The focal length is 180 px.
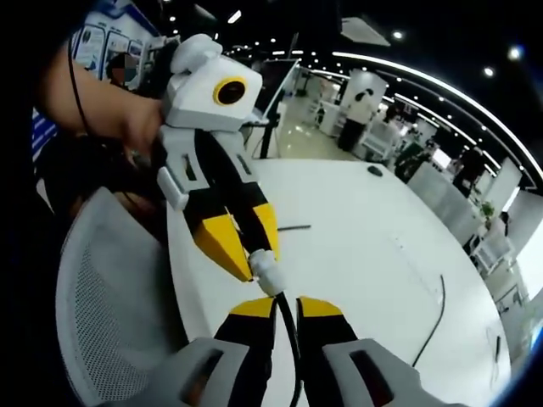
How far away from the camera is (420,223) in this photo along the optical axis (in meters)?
0.624

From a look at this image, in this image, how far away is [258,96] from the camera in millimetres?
576

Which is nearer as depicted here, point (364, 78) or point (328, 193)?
point (328, 193)

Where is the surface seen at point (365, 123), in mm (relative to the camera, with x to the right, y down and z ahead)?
(1603, -1630, 2783)

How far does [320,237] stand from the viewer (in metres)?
0.424

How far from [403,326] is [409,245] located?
30.9cm

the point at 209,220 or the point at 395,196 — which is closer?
the point at 209,220

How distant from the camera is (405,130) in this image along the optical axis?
2.602 metres

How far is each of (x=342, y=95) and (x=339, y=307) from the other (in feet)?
18.813

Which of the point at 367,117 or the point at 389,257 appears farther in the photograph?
the point at 367,117

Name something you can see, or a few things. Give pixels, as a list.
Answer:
- black cable (289, 334)
- mesh chair (110, 287)

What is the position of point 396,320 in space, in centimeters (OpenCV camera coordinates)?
(26.3, 24.5, 28.2)

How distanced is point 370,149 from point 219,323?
3056 mm

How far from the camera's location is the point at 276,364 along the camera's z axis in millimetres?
199

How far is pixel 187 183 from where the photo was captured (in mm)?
107

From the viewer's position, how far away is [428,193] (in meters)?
0.823

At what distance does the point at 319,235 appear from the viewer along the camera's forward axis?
431 mm

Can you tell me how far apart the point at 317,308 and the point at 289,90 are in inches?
232.62
